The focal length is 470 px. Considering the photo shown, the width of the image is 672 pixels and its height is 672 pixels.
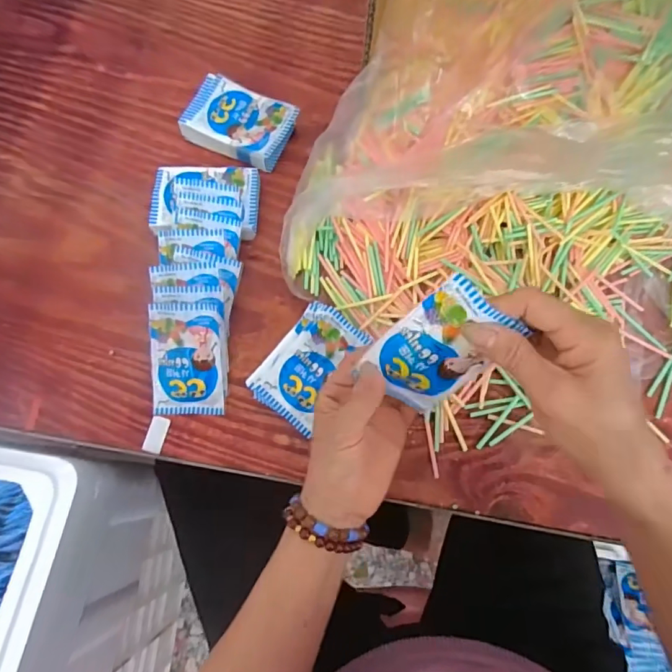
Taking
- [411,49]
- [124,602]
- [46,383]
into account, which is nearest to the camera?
[411,49]

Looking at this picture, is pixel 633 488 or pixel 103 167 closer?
pixel 633 488

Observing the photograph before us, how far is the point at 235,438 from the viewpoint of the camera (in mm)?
432

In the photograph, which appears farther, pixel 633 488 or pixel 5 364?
pixel 5 364

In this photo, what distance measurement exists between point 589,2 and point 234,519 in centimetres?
66.8

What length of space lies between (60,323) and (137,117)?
252mm

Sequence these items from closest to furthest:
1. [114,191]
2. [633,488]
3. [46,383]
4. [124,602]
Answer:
[633,488]
[46,383]
[114,191]
[124,602]

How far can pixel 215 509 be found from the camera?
0.575 m

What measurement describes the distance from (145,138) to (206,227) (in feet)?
0.543

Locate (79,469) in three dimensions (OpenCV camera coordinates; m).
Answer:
(-0.229, 0.119, 0.415)

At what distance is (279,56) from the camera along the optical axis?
0.546 meters

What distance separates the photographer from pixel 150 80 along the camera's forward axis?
1.796 ft

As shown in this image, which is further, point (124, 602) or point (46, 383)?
point (124, 602)

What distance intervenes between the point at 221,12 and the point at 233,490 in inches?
23.15

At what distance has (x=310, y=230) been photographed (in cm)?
45.9

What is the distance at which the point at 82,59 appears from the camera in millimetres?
555

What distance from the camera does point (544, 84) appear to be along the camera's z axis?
0.442m

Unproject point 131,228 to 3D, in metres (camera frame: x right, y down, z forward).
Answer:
(-0.213, -0.112, 0.487)

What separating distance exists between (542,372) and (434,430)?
18.5 cm

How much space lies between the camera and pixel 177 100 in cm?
54.4

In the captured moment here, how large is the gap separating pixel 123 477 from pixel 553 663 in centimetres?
48.0

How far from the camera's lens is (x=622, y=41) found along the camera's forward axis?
1.435 feet

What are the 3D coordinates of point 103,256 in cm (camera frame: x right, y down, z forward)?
(-24.1, -8.2, 48.5)
